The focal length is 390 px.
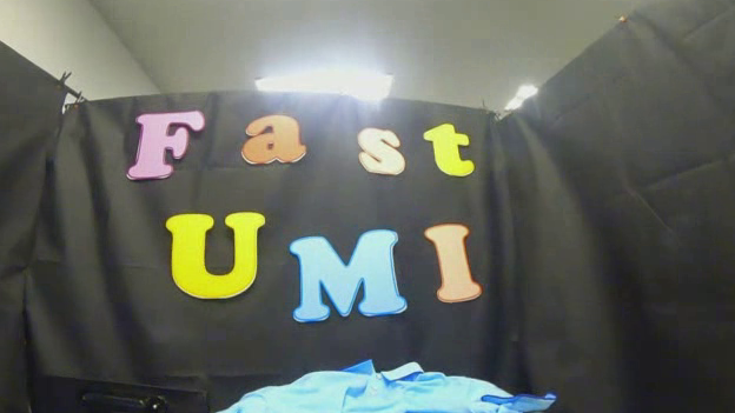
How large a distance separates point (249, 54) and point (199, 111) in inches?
60.41

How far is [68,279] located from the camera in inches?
34.74

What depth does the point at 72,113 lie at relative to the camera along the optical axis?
1157 mm

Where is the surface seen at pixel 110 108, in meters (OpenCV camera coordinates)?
(-0.979, -0.495, 1.231)

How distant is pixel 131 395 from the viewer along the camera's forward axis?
1.583 ft

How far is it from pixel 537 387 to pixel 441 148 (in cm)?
101.1

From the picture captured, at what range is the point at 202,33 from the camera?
2.265m

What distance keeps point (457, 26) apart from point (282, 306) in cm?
243.6

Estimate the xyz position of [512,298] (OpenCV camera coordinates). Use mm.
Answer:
(476, 321, 1151)

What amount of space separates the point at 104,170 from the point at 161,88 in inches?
80.95

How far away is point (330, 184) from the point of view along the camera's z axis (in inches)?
51.09

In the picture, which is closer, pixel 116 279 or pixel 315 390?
pixel 315 390

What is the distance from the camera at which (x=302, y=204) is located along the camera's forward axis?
1.252 m

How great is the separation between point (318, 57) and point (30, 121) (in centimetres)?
212.5

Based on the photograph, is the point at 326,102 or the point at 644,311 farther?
the point at 326,102

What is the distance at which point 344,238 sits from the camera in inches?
47.72

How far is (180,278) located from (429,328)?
0.785 metres

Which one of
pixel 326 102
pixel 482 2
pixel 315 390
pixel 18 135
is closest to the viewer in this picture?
pixel 315 390

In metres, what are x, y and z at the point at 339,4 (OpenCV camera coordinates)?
(-0.137, -1.543, 2.197)

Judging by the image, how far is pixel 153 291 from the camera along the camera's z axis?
1002 mm

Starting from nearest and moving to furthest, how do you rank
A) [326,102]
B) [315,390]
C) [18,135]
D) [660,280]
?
1. [315,390]
2. [660,280]
3. [18,135]
4. [326,102]

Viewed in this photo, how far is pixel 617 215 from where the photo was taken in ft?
2.845

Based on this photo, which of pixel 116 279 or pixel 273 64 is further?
pixel 273 64
